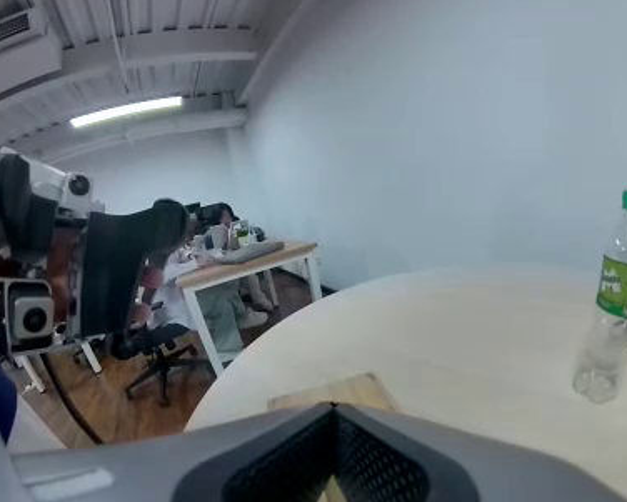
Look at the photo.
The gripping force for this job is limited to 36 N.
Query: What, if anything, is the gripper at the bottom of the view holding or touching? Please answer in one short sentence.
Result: The gripper does not appear to be holding anything, although a light wooden piece lies just beyond it.
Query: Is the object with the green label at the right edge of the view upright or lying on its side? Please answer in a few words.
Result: It is upright.
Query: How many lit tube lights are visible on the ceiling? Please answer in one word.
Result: One
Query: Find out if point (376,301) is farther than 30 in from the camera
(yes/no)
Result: No
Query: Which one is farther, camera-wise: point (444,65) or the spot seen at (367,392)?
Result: point (444,65)
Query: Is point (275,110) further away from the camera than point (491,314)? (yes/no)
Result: Yes
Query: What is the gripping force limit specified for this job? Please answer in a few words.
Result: 36 N
